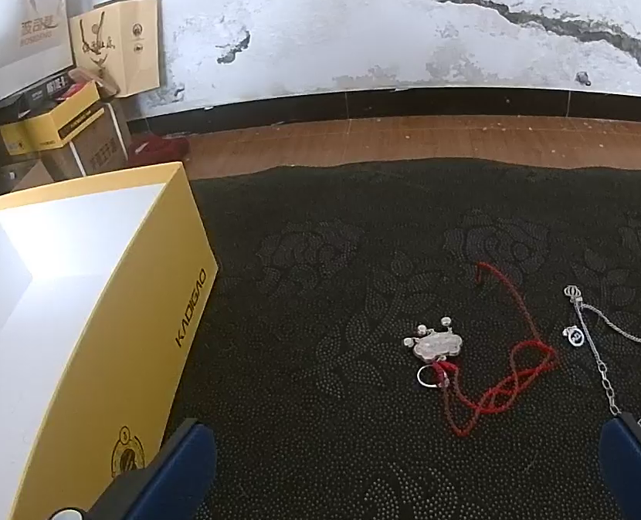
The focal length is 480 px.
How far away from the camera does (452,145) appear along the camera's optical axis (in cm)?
142.1

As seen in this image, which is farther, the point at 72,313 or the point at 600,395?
the point at 72,313

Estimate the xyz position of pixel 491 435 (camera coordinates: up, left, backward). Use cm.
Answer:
(-10.5, -10.0, -25.6)

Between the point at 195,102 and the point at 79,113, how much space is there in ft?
1.712

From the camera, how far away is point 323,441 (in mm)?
274

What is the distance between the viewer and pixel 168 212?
0.322 meters

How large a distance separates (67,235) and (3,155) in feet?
4.072

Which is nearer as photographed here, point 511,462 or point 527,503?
point 527,503

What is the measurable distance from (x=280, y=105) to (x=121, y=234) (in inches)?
53.86

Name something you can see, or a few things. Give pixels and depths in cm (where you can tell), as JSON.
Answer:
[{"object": "silver chain", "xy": [611, 394]}, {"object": "red cord", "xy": [495, 410]}, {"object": "open yellow box", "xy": [15, 356], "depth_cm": 37.0}]

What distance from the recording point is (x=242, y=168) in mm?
1493

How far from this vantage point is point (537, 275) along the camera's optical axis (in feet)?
1.147

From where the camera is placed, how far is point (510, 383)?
282 millimetres

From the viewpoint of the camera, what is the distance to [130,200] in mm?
368

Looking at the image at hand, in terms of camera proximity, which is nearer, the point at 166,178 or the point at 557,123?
the point at 166,178

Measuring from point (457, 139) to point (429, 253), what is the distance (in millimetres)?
1184

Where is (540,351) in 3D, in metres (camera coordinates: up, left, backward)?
(-0.063, -0.149, -0.295)

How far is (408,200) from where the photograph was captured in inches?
17.70
